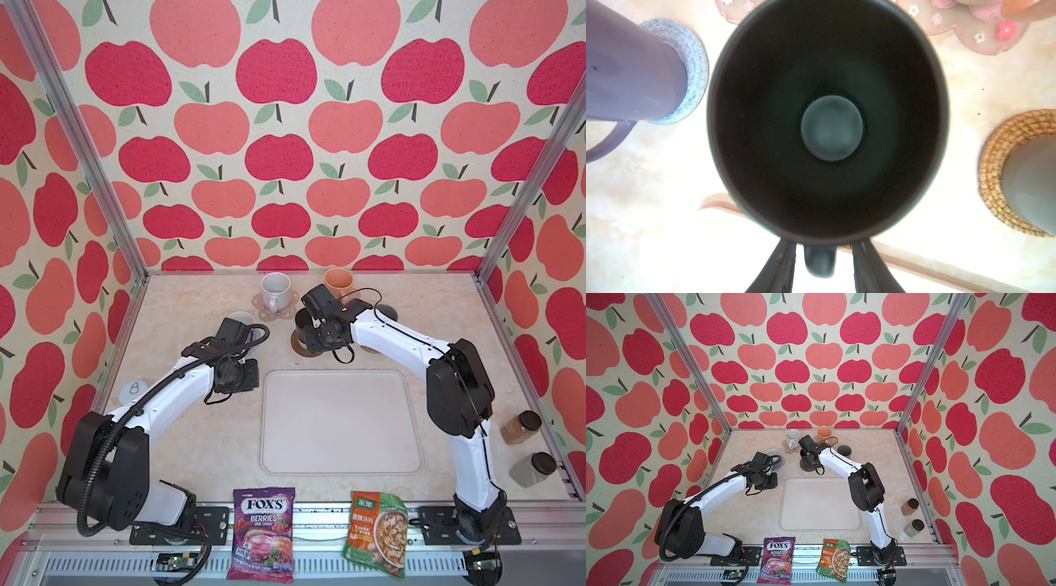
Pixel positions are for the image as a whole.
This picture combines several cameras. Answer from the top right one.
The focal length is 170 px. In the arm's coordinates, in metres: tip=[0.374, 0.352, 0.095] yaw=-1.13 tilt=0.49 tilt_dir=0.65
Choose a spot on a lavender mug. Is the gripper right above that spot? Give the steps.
Lavender mug: pixel (632, 71)
Spot straight below the gripper: (829, 193)
Offset right in the picture ≈ -0.156 m
Offset up in the picture ≈ 0.103 m
Picture right, in the arm's axes = (cos(yaw), sin(yaw)) = (cos(-1.13), sin(-1.13)) = (0.427, -0.904)
Picture up, in the arm's axes = (-sin(yaw), cos(yaw)) = (0.904, 0.427)
Move = offset right × picture right + offset up × picture up = -0.156 × (0.427, -0.904) + 0.103 × (0.904, 0.427) = (0.026, 0.185) m
Goal = tip + move = (0.374, 0.352) + (0.026, 0.185) = (0.400, 0.537) m
Length of the move = √(0.026² + 0.185²) = 0.187 m
Lined up (within 0.02 m)? 0.187 ≥ 0.02, so no
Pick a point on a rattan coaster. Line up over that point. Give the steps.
Rattan coaster: pixel (990, 177)
Spot straight below the gripper: (829, 193)
Offset right in the picture ≈ 0.149 m
Offset up in the picture ≈ 0.017 m
Picture right, in the arm's axes = (cos(yaw), sin(yaw)) = (cos(-1.13), sin(-1.13)) = (0.427, -0.904)
Picture up, in the arm's axes = (-sin(yaw), cos(yaw)) = (0.904, 0.427)
Move = offset right × picture right + offset up × picture up = 0.149 × (0.427, -0.904) + 0.017 × (0.904, 0.427) = (0.079, -0.127) m
Goal = tip + move = (0.374, 0.352) + (0.079, -0.127) = (0.453, 0.225) m
Length of the move = √(0.079² + (-0.127)²) = 0.150 m
Lined up before moving (within 0.02 m)? 0.150 ≥ 0.02, so no
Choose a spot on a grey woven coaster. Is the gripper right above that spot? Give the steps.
Grey woven coaster: pixel (692, 76)
Spot straight below the gripper: (829, 193)
Offset right in the picture ≈ -0.146 m
Offset up in the picture ≈ 0.117 m
Picture right, in the arm's axes = (cos(yaw), sin(yaw)) = (cos(-1.13), sin(-1.13)) = (0.427, -0.904)
Picture up, in the arm's axes = (-sin(yaw), cos(yaw)) = (0.904, 0.427)
Move = offset right × picture right + offset up × picture up = -0.146 × (0.427, -0.904) + 0.117 × (0.904, 0.427) = (0.043, 0.182) m
Goal = tip + move = (0.374, 0.352) + (0.043, 0.182) = (0.417, 0.534) m
Length of the move = √(0.043² + 0.182²) = 0.187 m
Lined up (within 0.02 m)? 0.187 ≥ 0.02, so no
